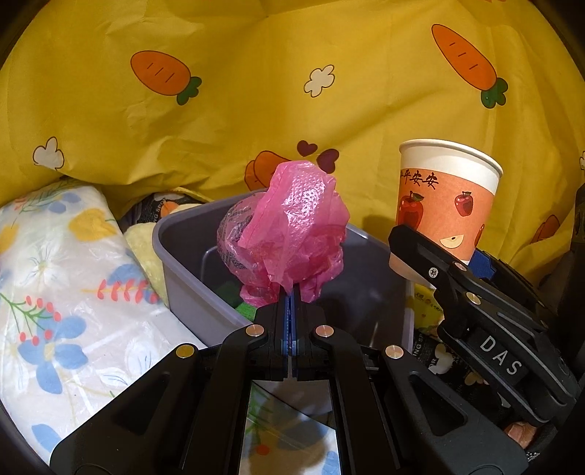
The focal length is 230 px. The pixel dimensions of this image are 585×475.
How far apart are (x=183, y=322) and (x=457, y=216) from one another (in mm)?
232

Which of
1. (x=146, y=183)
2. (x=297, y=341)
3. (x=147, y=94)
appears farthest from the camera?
(x=146, y=183)

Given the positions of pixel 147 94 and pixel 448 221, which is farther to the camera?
pixel 147 94

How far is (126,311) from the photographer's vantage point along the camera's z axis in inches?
6.51

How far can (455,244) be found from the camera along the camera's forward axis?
0.097 meters

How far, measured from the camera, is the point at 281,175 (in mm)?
102

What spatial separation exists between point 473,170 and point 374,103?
0.936 feet

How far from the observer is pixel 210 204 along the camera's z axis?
0.227 meters

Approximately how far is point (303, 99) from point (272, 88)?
0.076 m

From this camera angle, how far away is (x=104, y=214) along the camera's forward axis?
238mm

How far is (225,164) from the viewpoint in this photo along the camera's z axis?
488 millimetres

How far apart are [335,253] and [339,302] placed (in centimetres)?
25.2

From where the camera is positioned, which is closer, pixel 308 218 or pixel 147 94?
pixel 308 218

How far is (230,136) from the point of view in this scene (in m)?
0.454

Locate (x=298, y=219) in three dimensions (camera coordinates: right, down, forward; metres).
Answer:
(0.004, -0.006, 0.094)

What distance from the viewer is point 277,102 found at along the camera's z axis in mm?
374

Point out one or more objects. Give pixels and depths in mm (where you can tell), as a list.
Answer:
- crumpled pink plastic bag [289, 234]: 93 mm
- floral sheet [55, 292]
- grey bin [190, 278]: 134 mm

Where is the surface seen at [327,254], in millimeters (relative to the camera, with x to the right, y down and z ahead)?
(19, 11, 110)
